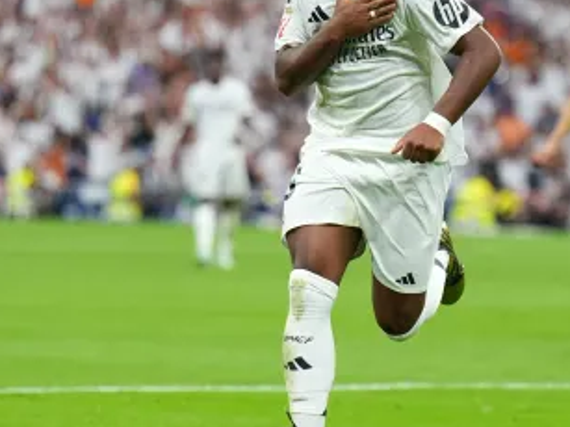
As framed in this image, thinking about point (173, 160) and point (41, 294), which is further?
point (173, 160)

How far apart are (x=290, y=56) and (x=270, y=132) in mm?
29888

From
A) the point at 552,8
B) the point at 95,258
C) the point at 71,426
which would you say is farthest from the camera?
the point at 552,8

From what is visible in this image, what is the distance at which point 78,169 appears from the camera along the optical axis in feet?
134

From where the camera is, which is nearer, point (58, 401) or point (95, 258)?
point (58, 401)

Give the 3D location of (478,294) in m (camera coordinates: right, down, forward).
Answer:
(1.78, 0.74, 21.62)

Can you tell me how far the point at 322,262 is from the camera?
8.83m

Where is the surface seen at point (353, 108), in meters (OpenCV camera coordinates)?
(0.27, -0.41, 9.10)

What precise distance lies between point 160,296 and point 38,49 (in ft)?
71.8

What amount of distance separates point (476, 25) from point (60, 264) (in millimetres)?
17387

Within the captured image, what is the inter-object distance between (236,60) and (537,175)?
602 centimetres

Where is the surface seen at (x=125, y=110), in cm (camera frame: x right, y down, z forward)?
(-275, -178, 4053)

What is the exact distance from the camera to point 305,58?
8777 mm

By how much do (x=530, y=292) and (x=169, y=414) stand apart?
1035 centimetres

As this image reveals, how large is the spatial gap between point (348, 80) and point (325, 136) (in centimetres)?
24

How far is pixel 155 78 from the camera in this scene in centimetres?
4057

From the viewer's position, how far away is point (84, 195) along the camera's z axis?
4062 cm

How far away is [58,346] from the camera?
52.6 ft

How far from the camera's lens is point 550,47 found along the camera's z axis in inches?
1487

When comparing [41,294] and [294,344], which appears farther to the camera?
[41,294]

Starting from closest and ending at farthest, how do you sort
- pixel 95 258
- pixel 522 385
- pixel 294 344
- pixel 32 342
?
pixel 294 344 < pixel 522 385 < pixel 32 342 < pixel 95 258

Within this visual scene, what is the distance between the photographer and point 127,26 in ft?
137

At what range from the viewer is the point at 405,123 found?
9088 mm
